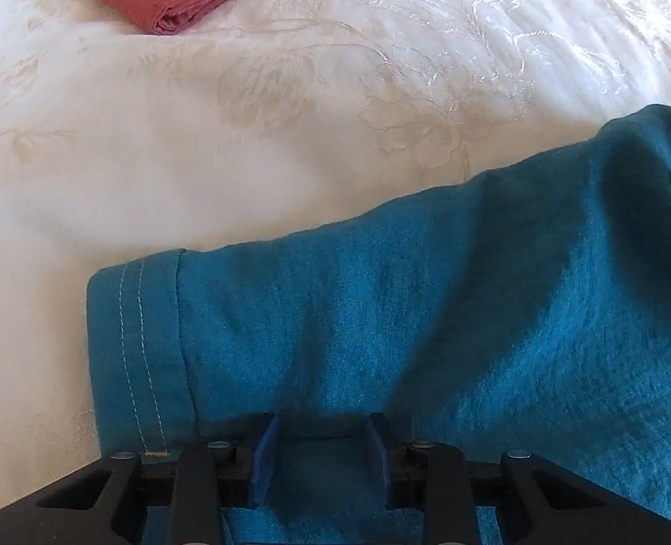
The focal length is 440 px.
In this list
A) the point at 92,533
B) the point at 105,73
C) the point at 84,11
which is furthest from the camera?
the point at 84,11

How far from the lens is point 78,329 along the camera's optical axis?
6.00 inches

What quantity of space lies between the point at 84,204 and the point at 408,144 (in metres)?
0.148

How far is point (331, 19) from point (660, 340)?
224 mm

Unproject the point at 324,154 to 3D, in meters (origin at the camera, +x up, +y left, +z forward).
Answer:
(0.051, 0.004, 0.185)

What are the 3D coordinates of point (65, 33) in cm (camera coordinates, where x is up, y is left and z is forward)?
(18.1, 19.0, 23.6)

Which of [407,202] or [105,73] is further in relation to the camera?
[105,73]

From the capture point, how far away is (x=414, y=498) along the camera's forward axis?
0.089 m

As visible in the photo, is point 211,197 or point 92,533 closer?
point 92,533

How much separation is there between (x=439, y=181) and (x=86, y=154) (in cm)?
16.7

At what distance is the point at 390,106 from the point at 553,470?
16.7cm

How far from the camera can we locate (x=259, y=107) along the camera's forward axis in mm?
194

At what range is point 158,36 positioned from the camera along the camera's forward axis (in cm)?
22.2

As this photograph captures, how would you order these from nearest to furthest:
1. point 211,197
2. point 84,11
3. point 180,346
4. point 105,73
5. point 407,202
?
point 180,346 < point 407,202 < point 211,197 < point 105,73 < point 84,11

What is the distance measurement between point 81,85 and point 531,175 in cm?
23.7

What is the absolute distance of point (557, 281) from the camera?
0.128 meters

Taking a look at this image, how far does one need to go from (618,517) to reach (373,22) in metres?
0.244

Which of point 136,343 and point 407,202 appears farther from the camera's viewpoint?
point 407,202

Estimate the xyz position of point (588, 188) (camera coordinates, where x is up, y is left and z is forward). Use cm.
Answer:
(3.3, -9.1, 13.7)

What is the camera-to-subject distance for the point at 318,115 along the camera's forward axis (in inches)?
7.54

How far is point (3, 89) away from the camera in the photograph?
21.0cm

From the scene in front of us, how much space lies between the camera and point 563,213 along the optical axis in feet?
0.450

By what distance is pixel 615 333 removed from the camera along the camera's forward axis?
0.126 m
